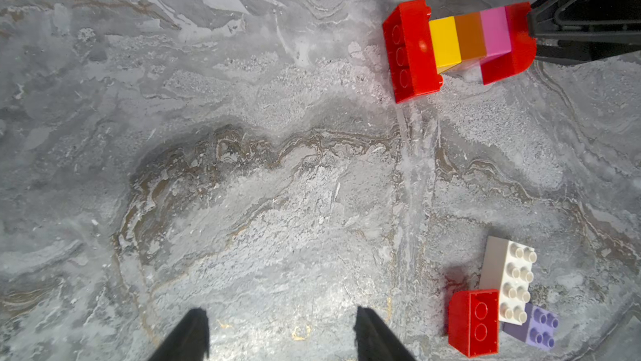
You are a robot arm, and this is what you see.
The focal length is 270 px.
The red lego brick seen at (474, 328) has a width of 3.9 cm.
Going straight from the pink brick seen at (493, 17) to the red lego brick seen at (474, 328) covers 22.7 cm.
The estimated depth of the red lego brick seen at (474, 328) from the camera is 22.1 cm.
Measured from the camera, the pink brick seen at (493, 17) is 20.3 cm away.
